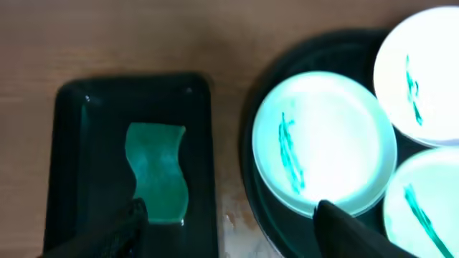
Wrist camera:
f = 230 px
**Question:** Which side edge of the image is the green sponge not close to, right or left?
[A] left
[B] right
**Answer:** [B] right

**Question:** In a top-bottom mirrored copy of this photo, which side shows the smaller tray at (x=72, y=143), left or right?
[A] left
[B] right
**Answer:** [A] left

